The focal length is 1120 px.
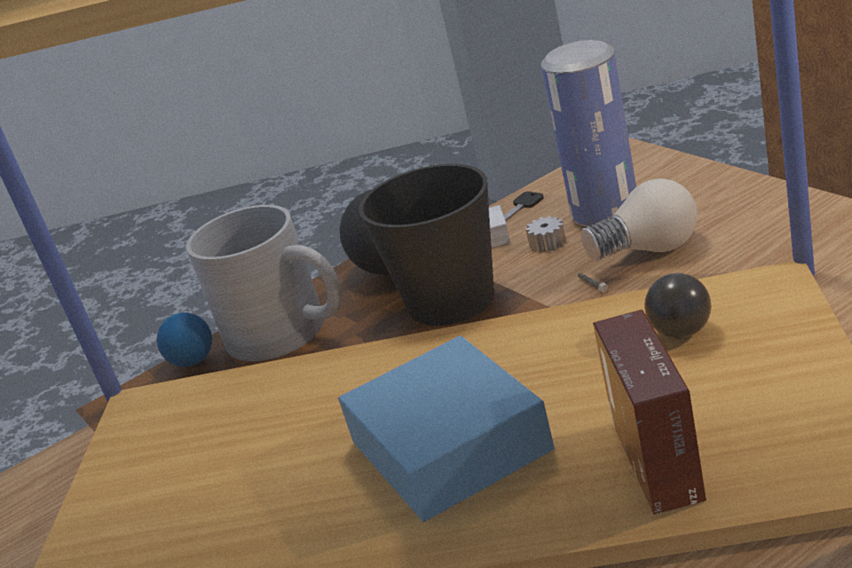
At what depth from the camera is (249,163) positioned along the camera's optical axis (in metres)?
3.49

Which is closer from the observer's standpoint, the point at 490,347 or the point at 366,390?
the point at 366,390

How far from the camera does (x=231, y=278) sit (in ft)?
2.52

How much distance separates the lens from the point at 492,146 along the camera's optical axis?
113.45 inches

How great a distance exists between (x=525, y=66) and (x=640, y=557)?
242.0cm

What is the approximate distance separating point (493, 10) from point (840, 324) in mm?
2215

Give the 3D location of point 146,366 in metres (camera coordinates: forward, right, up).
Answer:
(2.672, -0.668, -0.197)

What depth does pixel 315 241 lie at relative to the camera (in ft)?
9.95

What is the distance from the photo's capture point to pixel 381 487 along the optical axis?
24.78 inches

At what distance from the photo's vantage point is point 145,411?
75.9cm

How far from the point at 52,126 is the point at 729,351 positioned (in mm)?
3091

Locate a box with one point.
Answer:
(446, 426)

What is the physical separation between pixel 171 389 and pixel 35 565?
0.17 meters

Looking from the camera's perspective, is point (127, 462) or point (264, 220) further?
point (264, 220)

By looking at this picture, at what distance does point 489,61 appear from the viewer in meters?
2.80

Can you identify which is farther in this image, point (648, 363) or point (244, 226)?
point (244, 226)

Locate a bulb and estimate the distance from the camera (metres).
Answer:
[644, 221], 0.770 metres

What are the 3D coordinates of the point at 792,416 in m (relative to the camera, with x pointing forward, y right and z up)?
(0.598, 0.196, -0.071)

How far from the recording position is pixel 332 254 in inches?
115.95
